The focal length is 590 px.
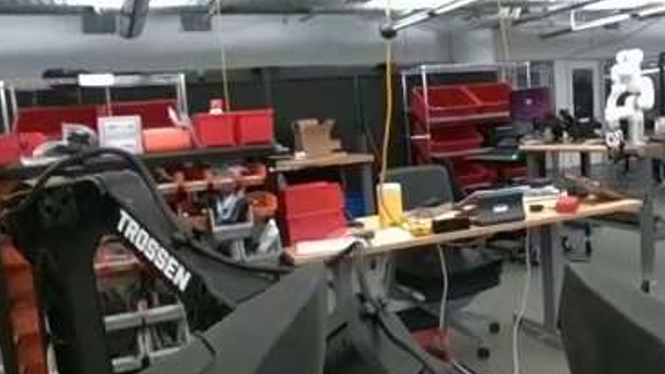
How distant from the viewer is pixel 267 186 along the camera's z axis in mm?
2406

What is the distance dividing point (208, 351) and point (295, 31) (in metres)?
5.81

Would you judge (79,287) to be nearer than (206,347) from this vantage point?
No

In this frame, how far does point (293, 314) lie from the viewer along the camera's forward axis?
82 millimetres

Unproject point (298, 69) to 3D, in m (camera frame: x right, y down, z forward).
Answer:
(-0.297, -1.072, 5.435)

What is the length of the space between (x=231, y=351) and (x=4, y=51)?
6.23 metres

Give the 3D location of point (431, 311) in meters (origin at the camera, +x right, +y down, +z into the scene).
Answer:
(0.502, 0.628, 2.932)

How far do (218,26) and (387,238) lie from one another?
12.402ft

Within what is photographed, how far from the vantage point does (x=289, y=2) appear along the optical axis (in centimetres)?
559.5

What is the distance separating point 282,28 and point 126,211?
5372mm

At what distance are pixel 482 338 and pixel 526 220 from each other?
95.3 cm

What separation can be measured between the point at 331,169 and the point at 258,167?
2.62m

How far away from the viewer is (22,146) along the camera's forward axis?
7.982 ft

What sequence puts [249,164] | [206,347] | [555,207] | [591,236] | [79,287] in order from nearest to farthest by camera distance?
[206,347]
[79,287]
[249,164]
[555,207]
[591,236]

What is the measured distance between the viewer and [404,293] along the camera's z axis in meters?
3.12

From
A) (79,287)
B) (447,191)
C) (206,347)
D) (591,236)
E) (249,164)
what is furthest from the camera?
(591,236)

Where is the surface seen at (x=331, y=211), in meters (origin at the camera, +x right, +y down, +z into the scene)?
(0.001, 0.111, 2.658)

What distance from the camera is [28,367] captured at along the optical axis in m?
2.54

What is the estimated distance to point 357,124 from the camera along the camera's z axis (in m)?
5.46

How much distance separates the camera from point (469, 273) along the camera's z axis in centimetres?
307.0

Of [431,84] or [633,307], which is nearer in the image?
[633,307]

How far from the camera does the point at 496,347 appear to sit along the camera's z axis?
3.12 metres

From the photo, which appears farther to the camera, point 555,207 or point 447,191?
point 447,191
